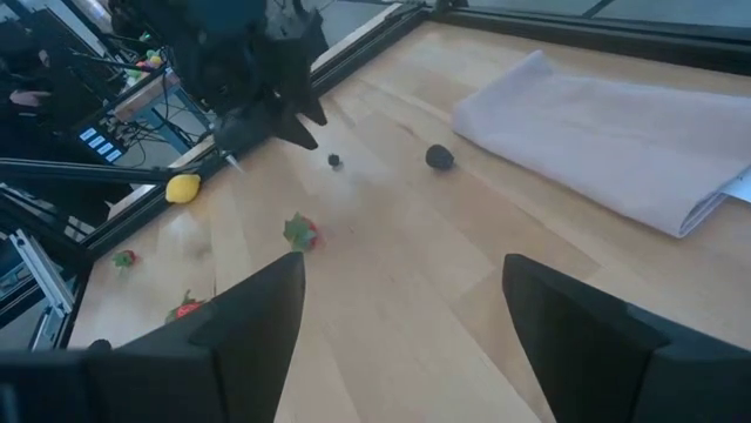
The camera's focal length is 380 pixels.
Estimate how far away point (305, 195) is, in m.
0.479
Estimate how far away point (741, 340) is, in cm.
19.0
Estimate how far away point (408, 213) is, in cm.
36.8
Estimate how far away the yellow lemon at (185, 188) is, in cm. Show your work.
Physical size ≈ 4.7 cm
Edges: (167, 188), (198, 188)
Size in pixels = 198 - 167 = 31 px
Distance = focal length × physical size / size in pixels = 380 × 4.7 / 31 = 57.6 cm
